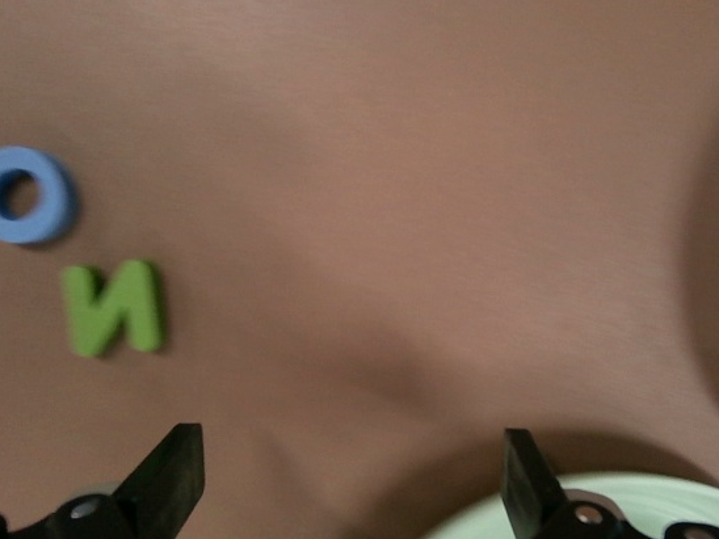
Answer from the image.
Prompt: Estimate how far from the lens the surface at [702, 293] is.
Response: 175 mm, roughly.

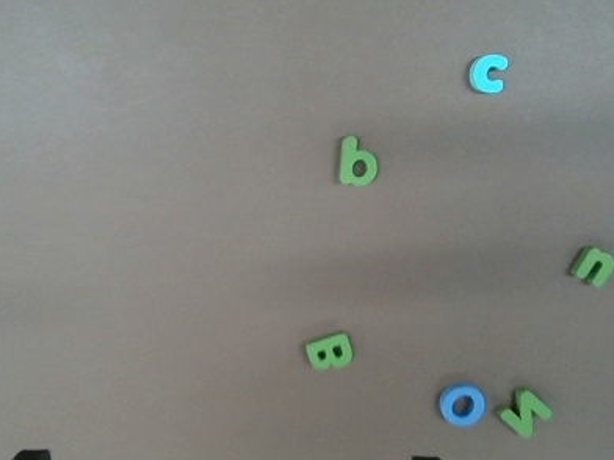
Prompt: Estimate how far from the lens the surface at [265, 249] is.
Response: 436 mm, roughly.

